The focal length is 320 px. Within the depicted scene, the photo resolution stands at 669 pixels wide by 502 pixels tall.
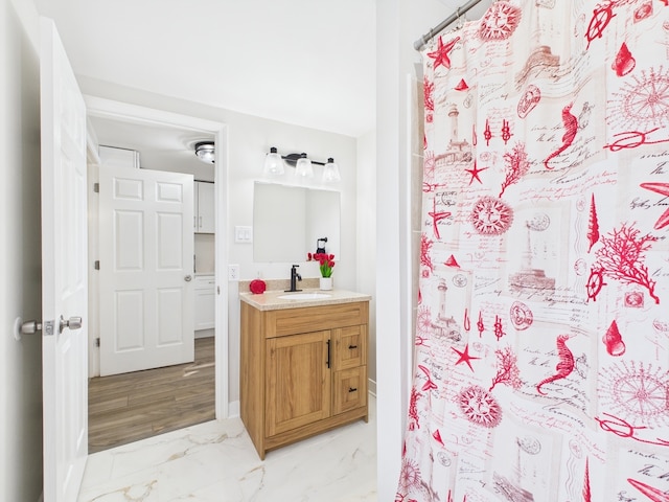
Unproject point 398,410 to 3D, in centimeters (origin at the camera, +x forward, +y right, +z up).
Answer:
(120, 24, -59)

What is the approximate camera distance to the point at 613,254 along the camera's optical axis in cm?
71

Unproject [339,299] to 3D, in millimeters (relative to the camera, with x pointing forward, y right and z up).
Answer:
(2068, 30, -311)

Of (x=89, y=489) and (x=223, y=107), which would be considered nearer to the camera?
(x=89, y=489)

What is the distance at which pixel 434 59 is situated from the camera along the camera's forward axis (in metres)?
1.10

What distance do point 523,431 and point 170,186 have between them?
3.39 meters

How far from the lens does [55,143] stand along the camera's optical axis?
1107mm

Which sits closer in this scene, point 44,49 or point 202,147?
point 44,49

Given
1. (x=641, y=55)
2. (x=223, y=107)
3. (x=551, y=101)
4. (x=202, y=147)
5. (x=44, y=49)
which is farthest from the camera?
(x=202, y=147)

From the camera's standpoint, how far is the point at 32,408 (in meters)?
1.30

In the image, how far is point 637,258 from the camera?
2.22 ft

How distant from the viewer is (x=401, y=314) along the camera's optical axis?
3.87 ft

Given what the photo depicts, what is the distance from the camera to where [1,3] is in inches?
38.7

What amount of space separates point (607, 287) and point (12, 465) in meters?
1.82

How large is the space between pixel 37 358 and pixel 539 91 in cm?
206

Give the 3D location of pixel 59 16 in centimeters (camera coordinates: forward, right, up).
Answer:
(145, -123, 105)

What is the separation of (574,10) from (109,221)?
3438 mm

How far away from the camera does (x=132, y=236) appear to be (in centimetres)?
307

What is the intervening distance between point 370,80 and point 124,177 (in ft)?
7.97

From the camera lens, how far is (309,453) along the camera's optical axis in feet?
6.19

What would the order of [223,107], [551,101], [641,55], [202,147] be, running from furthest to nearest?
1. [202,147]
2. [223,107]
3. [551,101]
4. [641,55]

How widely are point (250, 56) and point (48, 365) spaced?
5.39ft

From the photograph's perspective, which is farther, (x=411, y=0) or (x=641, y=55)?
(x=411, y=0)
